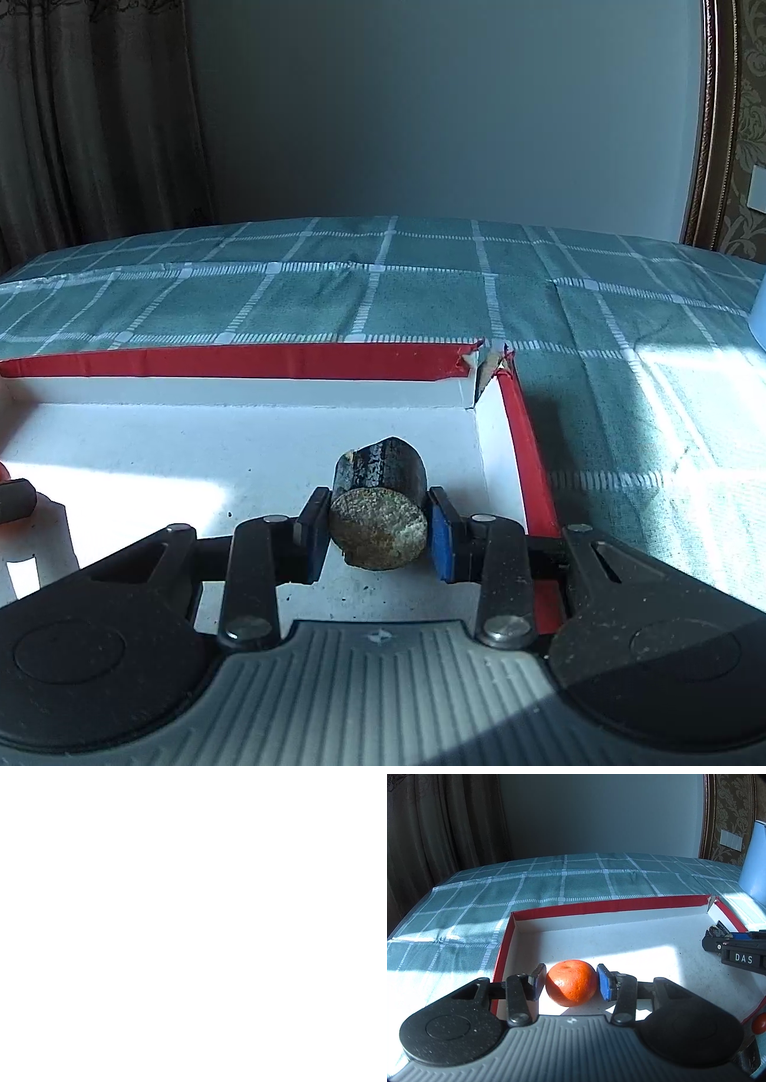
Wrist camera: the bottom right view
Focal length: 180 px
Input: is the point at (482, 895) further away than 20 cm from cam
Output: yes
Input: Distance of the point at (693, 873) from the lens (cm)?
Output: 37.4 cm
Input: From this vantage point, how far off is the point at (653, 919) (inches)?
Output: 9.2 in
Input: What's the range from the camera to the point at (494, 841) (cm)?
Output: 97.7 cm
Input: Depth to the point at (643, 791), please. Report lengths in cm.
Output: 69.8 cm
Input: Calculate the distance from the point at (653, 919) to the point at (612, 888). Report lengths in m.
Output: 0.111 m
